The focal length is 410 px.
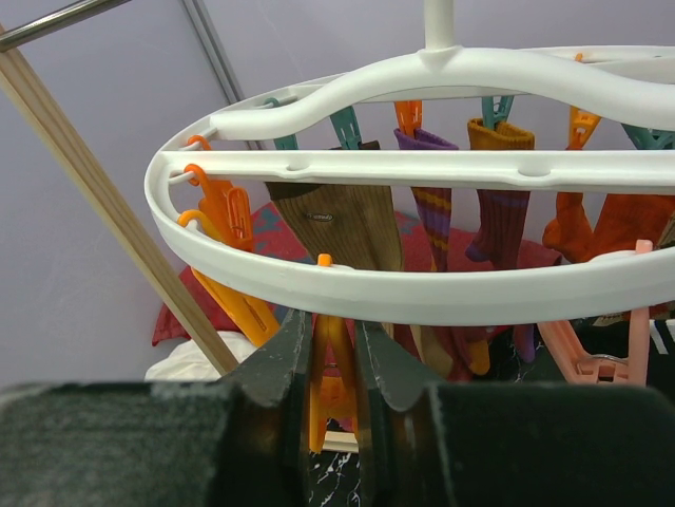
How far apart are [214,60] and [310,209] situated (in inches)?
28.98

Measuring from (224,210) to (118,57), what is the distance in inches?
26.34

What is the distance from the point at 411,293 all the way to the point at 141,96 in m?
0.81

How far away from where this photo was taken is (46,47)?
632 mm

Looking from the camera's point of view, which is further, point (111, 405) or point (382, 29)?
point (382, 29)

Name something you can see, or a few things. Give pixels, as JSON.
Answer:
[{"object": "orange clip", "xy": [332, 370]}, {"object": "round white hanger", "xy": [475, 297]}]

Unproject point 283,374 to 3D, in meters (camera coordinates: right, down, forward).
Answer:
(-0.012, 0.024, 0.084)

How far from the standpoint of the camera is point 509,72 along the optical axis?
21.2 centimetres

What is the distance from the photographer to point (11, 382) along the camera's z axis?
68.9 cm

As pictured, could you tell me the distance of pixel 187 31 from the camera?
784 mm

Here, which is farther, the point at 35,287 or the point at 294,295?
the point at 35,287

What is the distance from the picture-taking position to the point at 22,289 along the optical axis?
2.214ft

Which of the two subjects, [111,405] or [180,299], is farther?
[180,299]

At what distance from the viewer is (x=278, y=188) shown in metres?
0.22

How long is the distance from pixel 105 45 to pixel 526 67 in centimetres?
73.7

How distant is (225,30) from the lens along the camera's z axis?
0.77 metres

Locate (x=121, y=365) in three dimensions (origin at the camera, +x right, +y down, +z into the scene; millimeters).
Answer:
(-443, 217, 825)

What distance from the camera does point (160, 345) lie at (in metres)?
0.88
